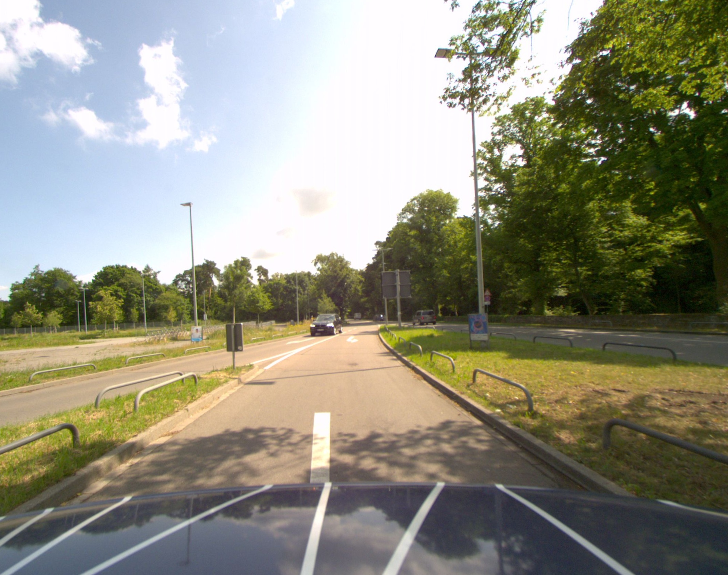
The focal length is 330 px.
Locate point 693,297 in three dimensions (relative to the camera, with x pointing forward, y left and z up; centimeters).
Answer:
(3389, -2959, -117)

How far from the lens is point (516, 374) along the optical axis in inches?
305

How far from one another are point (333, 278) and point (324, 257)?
15.4m

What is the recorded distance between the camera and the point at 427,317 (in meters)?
35.4

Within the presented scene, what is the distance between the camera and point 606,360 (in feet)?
29.9

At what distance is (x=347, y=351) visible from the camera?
14819 millimetres

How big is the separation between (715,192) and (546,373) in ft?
55.2

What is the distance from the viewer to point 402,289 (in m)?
27.9

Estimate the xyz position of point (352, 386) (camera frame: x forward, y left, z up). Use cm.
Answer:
(761, 31, -230)

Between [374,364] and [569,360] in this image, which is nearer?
[569,360]

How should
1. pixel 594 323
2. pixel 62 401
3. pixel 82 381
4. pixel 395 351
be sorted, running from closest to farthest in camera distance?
1. pixel 62 401
2. pixel 82 381
3. pixel 395 351
4. pixel 594 323

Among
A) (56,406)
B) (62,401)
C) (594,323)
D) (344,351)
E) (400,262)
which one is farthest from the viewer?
(400,262)

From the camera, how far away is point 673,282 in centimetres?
3013

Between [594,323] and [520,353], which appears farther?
[594,323]

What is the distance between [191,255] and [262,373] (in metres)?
13.0

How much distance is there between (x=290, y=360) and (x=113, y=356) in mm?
10669

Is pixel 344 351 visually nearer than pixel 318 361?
No

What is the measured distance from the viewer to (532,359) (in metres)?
9.56

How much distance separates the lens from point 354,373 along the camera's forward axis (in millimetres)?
9211

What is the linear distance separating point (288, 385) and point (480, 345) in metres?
8.07

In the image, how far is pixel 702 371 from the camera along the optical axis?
794cm

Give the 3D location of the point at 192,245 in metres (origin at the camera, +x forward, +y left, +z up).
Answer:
(19.07, 10.30, 2.48)

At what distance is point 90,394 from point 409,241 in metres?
60.8
